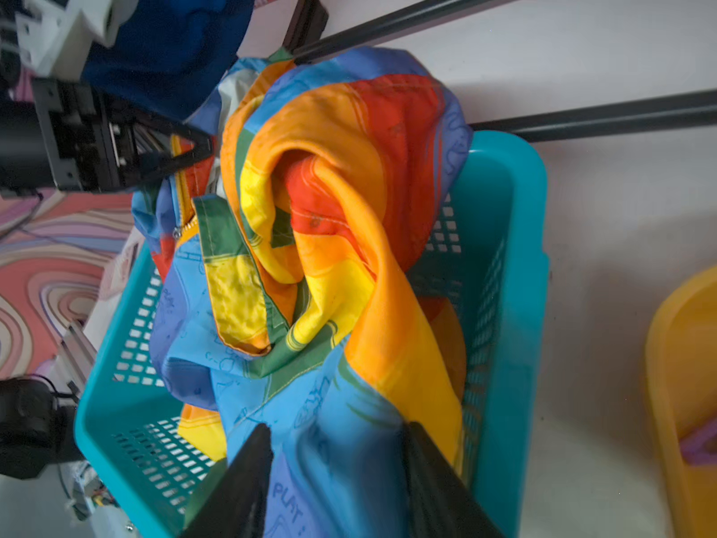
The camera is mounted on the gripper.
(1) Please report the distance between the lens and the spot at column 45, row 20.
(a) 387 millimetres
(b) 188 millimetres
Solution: b
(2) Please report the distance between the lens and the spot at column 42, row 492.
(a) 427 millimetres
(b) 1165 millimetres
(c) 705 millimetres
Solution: a
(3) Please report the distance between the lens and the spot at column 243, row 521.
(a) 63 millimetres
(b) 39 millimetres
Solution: a
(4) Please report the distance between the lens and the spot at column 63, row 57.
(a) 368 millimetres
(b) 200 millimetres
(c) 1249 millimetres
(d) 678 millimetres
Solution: b
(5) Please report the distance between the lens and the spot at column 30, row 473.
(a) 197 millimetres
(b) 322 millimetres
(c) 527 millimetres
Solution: b
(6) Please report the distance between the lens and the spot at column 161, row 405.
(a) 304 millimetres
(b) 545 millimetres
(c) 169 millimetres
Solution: a
